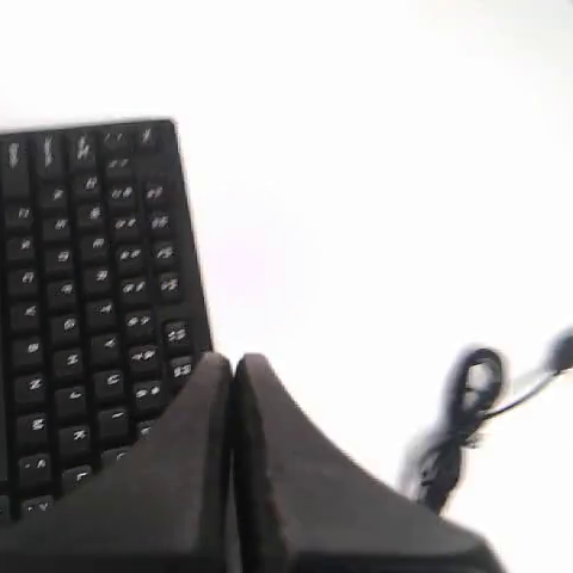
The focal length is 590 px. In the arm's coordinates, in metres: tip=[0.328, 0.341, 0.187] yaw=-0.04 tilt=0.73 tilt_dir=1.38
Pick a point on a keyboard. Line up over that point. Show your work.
Keyboard: pixel (47, 299)
Going straight down, the gripper lands at: (169, 465)
Error right in the picture ~ -0.069 m
Error up in the picture ~ 0.082 m
Picture right, in the arm's axes = (cos(yaw), sin(yaw)) = (cos(-0.04), sin(-0.04)) = (0.999, -0.040)
Picture up, in the arm's axes = (-sin(yaw), cos(yaw)) = (0.040, 0.999)
Move = error right * picture right + error up * picture up = -0.069 * (0.999, -0.040) + 0.082 * (0.040, 0.999) = (-0.066, 0.085) m
Target = tip + move = (0.328, 0.341) + (-0.066, 0.085) = (0.262, 0.426) m
Length of the move = sqrt((-0.066)**2 + 0.085**2) = 0.108 m
Lined up before the move (within 0.02 m)? 0.108 >= 0.02, so no
